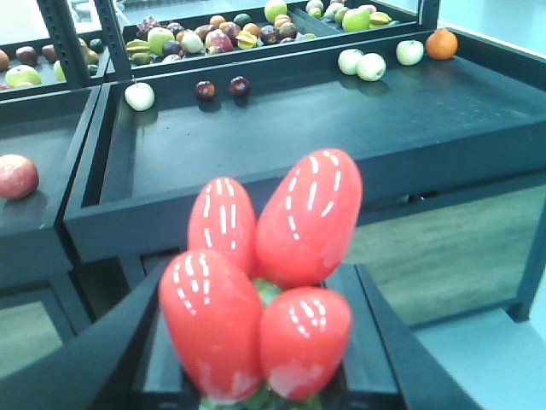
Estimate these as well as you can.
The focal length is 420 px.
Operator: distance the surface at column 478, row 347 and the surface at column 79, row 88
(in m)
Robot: 1.436 m
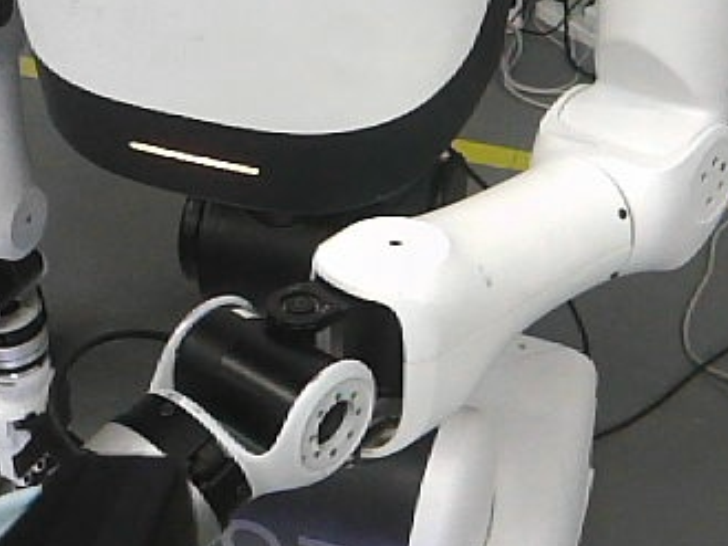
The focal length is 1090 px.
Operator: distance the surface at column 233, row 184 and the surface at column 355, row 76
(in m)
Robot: 0.104 m
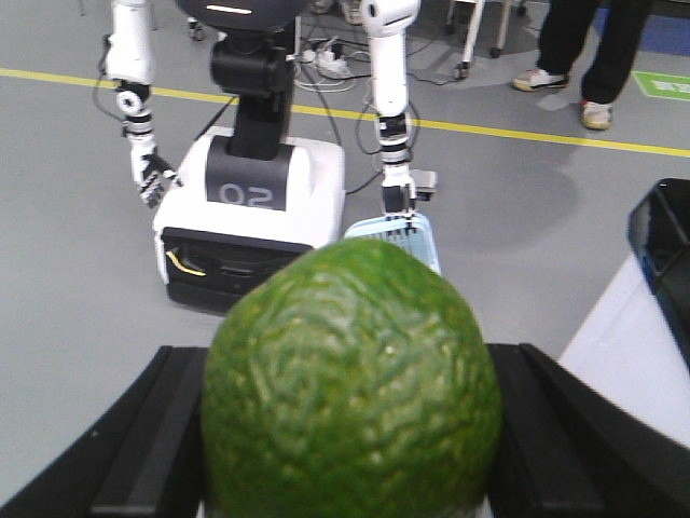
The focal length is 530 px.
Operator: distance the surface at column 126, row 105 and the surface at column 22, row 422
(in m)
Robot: 0.793 m
